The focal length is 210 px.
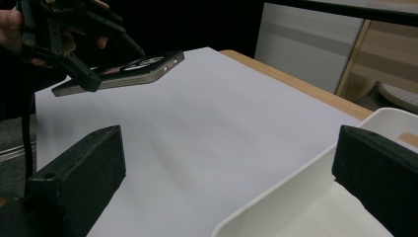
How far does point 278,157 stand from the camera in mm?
311

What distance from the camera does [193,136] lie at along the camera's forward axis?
0.35 meters

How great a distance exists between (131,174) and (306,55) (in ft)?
5.07

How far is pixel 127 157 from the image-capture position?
30.7cm

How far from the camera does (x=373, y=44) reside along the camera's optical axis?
46.88 inches

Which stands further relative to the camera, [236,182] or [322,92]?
[322,92]

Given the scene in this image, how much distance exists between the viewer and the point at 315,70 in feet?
4.89

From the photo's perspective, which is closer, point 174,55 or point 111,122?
point 174,55

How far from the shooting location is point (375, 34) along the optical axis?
1173mm

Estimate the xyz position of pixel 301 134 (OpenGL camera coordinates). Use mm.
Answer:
(155, -26, -356)

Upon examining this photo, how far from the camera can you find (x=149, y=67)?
221 millimetres

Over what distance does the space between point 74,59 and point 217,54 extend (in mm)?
518

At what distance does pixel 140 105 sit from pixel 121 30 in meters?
0.17

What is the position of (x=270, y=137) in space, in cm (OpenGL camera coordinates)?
(10.2, -3.0, -34.8)

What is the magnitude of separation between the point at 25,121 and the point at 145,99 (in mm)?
196

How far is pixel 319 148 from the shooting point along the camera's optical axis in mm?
328
